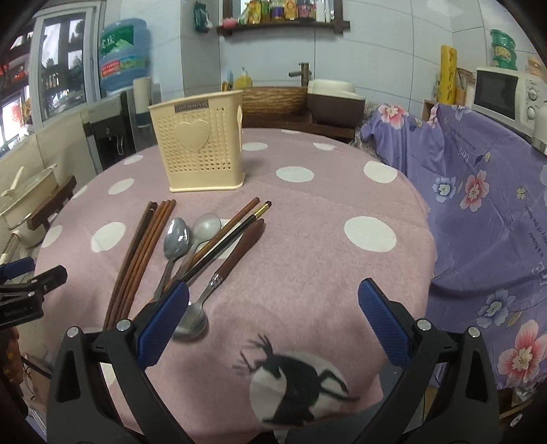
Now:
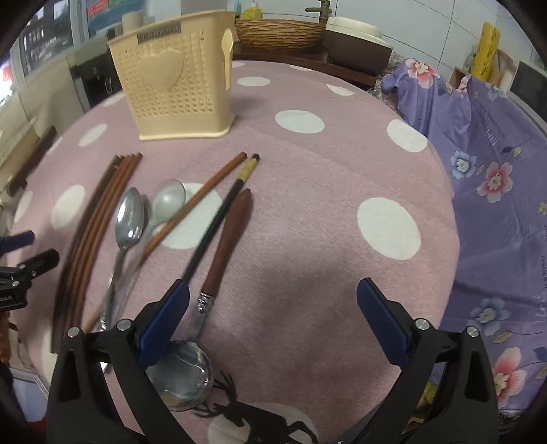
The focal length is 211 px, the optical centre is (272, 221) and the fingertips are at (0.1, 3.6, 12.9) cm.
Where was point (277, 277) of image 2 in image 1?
[292, 268]
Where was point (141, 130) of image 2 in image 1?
[171, 184]
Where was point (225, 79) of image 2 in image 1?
[239, 144]
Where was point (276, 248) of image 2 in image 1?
[289, 251]
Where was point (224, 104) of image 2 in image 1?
[238, 163]
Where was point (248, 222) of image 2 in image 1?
[267, 239]
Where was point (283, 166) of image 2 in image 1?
[287, 205]
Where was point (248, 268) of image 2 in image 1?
[271, 265]
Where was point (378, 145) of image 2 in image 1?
[357, 182]
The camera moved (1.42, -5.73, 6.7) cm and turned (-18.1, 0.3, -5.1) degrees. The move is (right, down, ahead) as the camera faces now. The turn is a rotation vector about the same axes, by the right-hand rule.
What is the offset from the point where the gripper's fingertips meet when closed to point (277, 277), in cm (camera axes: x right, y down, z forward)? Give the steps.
In image 1: (292, 268)
Lens distortion: small
With the camera's turn undone = (292, 268) rotated by (18.1, -0.3, 5.1) degrees = (289, 202)
Disparity in y = 202 − 277 = -75 px
Pixels from centre = 202 − 221 = -19 px
Depth = (focal length × move down − pixels from centre × move ahead) / disparity = (211 × (-5.73) − (-19) × 6.7) / (-75) = (-1209.03 − (-127.3)) / (-75) = -1081.73 / (-75) = 14.4 cm
Right of the camera ≈ 0.4 cm
Down from the camera ≈ 4.0 cm
Offset = (right, down, depth) − fingertips = (0.4, 4.0, 14.4) − (0.1, 3.6, 12.9) = (0.3, 0.4, 1.5) cm
If I closed now, would that point be between the fingertips? maybe
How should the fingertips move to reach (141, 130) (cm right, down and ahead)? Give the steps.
In image 1: (171, 184)
Lens distortion: too large to triangulate
Estimated depth ≈ 23.0 cm
Right of the camera ≈ -18.2 cm
Down from the camera ≈ -12.5 cm
Offset = (right, down, depth) − fingertips = (-18.2, -12.5, 23.0) − (0.1, 3.6, 12.9) = (-18.3, -16.1, 10.1) cm
If I closed now, would that point be between the fingertips? no
